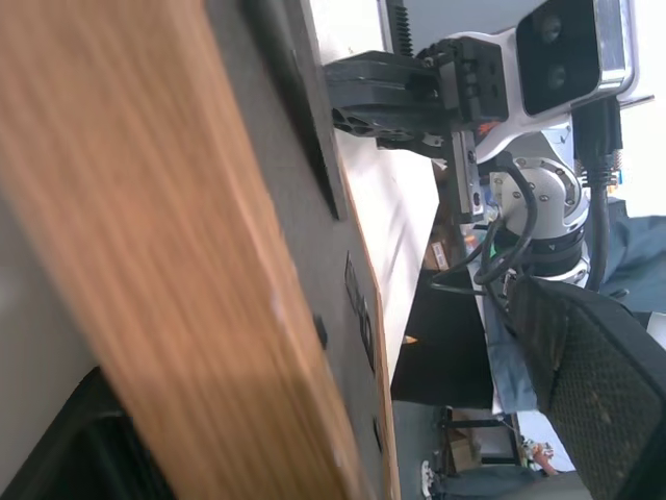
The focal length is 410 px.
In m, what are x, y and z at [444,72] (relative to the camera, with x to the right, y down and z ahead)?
(0.047, -0.076, 0.173)

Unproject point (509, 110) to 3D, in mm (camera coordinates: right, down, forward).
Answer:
(78, -62, 179)

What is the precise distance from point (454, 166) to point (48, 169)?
0.167m

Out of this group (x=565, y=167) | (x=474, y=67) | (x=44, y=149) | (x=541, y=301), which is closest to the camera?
(x=44, y=149)

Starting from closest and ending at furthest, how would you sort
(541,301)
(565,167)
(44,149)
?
(44,149) → (541,301) → (565,167)

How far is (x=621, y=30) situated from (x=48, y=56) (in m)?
0.171

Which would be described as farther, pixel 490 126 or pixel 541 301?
pixel 490 126

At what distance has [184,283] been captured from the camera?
49 millimetres

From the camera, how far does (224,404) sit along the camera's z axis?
5.3cm

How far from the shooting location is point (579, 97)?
15.5 cm

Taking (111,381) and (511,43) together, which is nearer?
(111,381)

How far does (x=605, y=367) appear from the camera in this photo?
2.54 inches

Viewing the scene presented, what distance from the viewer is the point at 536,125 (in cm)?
18.0

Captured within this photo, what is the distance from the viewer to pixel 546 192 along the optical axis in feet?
0.867

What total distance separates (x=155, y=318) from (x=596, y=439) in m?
0.071

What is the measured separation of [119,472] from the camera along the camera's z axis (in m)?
0.057

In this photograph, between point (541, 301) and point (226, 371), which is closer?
point (226, 371)

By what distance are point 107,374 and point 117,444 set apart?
12 mm

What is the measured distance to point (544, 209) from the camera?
0.270m

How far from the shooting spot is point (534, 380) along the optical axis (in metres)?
0.085

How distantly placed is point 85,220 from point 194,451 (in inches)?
1.28

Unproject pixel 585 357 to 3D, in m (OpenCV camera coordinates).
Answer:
(0.043, 0.018, 0.069)

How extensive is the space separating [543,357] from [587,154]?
0.477 ft
